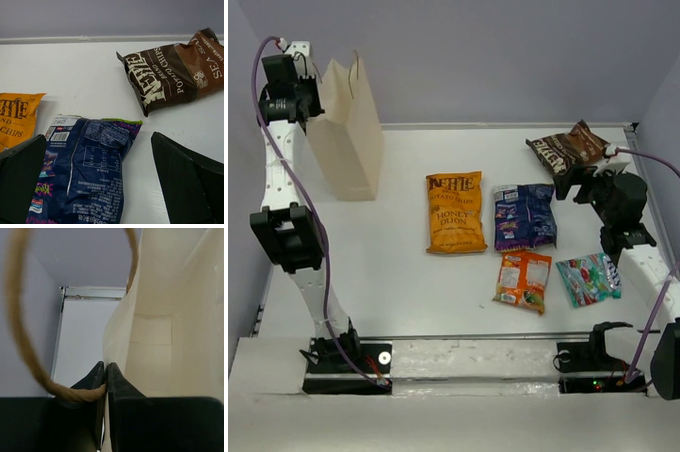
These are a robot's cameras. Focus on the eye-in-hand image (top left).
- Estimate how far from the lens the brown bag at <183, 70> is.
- approximately 37 cm
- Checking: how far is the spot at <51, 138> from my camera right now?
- approximately 34 cm
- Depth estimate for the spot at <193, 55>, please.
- approximately 37 cm
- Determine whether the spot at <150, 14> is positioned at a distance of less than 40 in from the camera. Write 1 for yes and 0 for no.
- 1
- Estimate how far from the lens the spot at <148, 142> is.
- approximately 36 cm
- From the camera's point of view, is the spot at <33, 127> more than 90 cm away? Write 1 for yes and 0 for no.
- 0
